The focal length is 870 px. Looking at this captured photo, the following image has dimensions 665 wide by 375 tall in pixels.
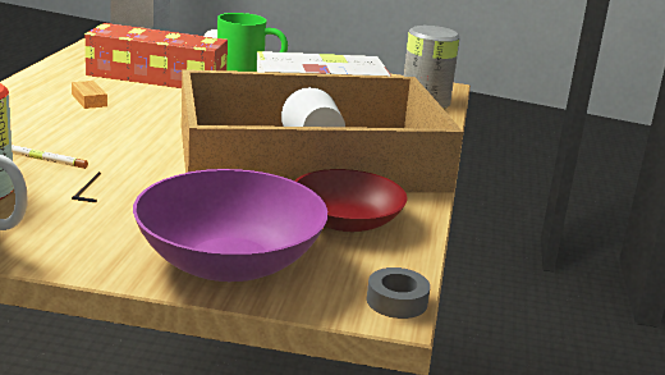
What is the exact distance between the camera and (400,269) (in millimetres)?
786

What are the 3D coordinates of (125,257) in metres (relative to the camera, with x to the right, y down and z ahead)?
(-0.186, 0.063, 0.806)

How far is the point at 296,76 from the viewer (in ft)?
3.625

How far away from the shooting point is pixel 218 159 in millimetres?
926

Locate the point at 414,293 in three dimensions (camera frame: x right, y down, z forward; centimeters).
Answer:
(7.1, 9.1, 75.0)

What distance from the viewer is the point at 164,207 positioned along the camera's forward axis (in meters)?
0.832

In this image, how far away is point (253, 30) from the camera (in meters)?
1.312

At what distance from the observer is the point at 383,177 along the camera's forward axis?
0.943m

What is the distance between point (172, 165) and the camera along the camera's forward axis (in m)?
1.001

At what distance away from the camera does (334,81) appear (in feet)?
3.666

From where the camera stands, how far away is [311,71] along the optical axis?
1171 mm

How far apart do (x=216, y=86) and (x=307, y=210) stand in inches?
12.51

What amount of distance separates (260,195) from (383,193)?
0.142 metres

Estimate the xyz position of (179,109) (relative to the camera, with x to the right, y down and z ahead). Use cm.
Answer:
(-20.2, -10.4, 117.1)
